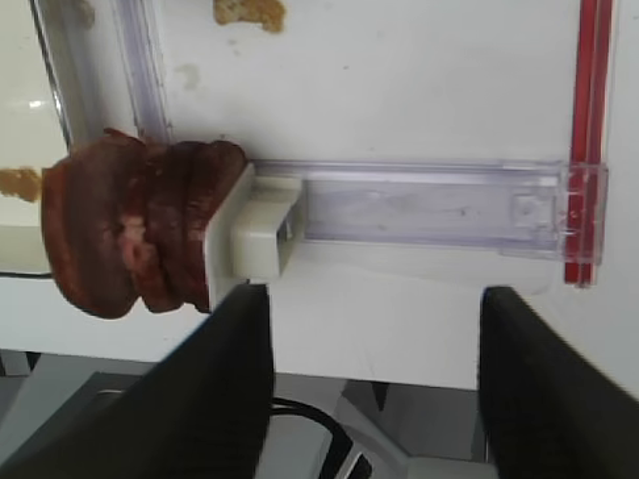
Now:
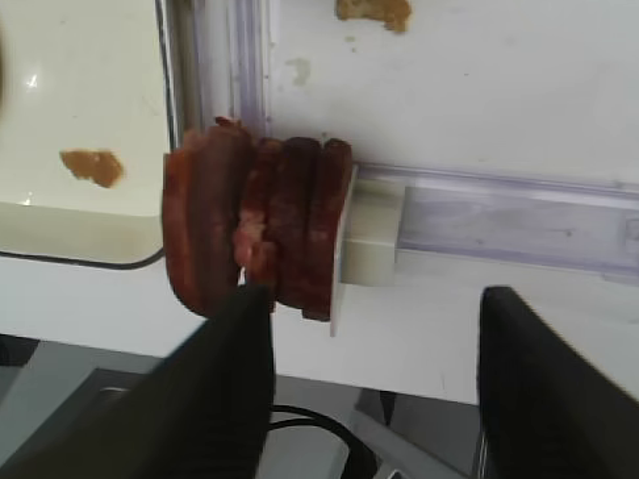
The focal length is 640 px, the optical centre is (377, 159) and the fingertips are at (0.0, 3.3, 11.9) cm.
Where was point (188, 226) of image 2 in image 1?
[67, 234]
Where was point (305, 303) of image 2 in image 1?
[195, 298]
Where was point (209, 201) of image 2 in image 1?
[94, 210]
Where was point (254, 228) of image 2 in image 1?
[135, 231]
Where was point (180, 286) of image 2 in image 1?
[67, 290]
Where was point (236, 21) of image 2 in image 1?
[125, 35]
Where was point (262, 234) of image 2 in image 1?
[143, 237]
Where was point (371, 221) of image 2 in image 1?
[257, 216]
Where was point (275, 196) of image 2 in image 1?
[152, 200]
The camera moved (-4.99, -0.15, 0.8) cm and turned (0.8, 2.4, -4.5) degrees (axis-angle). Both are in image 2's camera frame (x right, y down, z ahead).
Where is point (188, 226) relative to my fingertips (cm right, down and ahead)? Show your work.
In image 1: (67, 234)
Lens distortion: small
Corrected for the turn = (67, 234) rotated by (-0.8, -2.4, 4.5) degrees = (27, 219)
Shift in x = 27 - 188 = -161 px
Pixels from centre = 27 - 377 = -350 px
Depth = (focal length · move right - pixels from centre · move ahead) / shift = (640 · (-4.99) - (-350) · 0.8) / (-161) = (-3193.6 - (-280)) / (-161) = -2913.6 / (-161) = 18.1 cm
Right of the camera = (x - centre x) · depth / focal length = (188 - 377) · 18.1 / 640 = -5.3 cm
Down from the camera = (y - centre y) · depth / focal length = (226 - 159) · 18.1 / 640 = 1.9 cm
From the fingertips = (right, down, depth) - fingertips = (-5.3, 1.9, 18.1) - (0.0, 3.3, 11.9) = (-5.3, -1.4, 6.2) cm
Is that point where the fingertips would close? no
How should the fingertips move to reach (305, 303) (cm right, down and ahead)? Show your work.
In image 1: (195, 298)
Lens distortion: small
Corrected for the turn = (195, 298) rotated by (-0.8, -2.4, 4.5) degrees = (154, 293)
Shift in x = 154 - 305 = -151 px
Pixels from centre = 154 - 377 = -223 px
Depth = (focal length · move right - pixels from centre · move ahead) / shift = (640 · (-4.99) - (-223) · 0.8) / (-151) = (-3193.6 - (-178.4)) / (-151) = -3015.2 / (-151) = 20.0 cm
Right of the camera = (x - centre x) · depth / focal length = (305 - 377) · 20.0 / 640 = -2.2 cm
Down from the camera = (y - centre y) · depth / focal length = (303 - 159) · 20.0 / 640 = 4.5 cm
From the fingertips = (right, down, depth) - fingertips = (-2.2, 4.5, 20.0) - (0.0, 3.3, 11.9) = (-2.2, 1.2, 8.1) cm
Is that point where the fingertips would close? no
